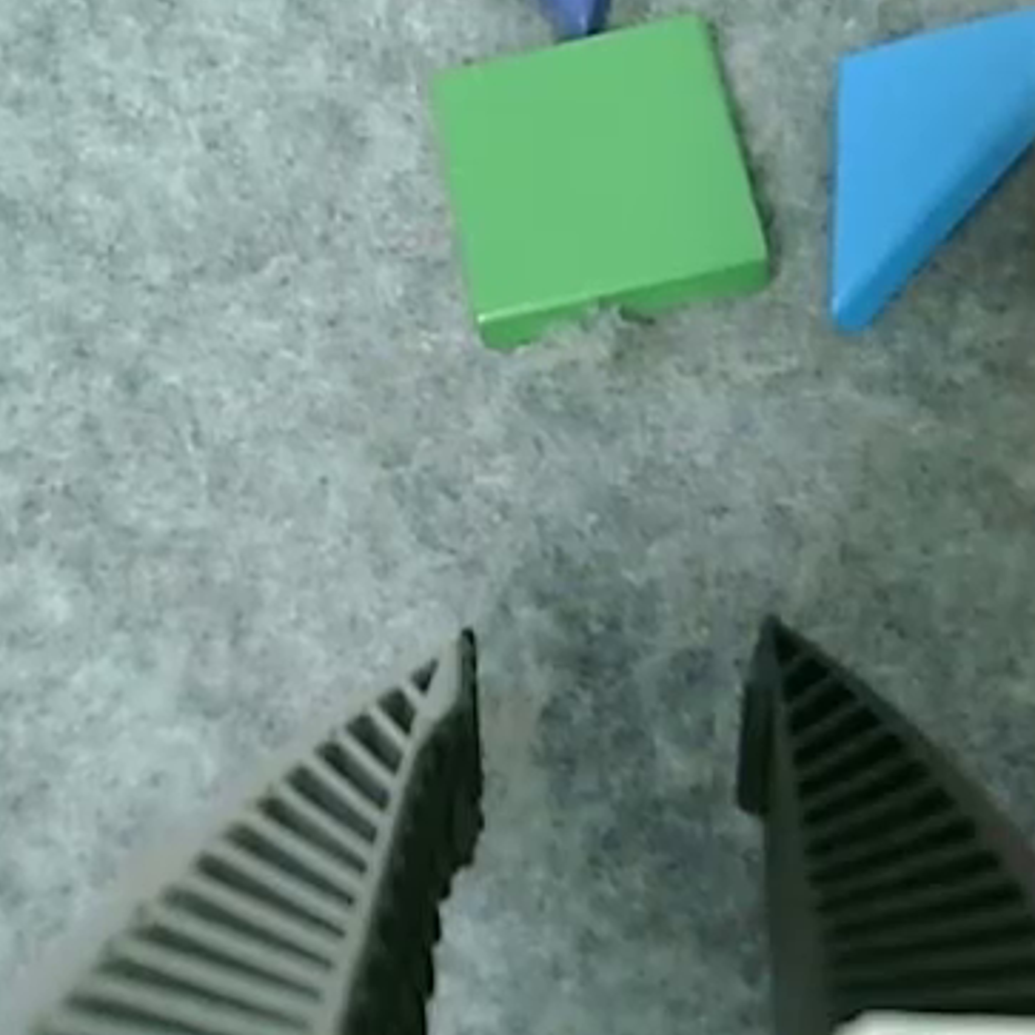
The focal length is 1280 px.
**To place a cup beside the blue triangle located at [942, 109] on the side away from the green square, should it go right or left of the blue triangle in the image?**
right

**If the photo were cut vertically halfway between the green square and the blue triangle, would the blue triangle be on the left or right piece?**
right

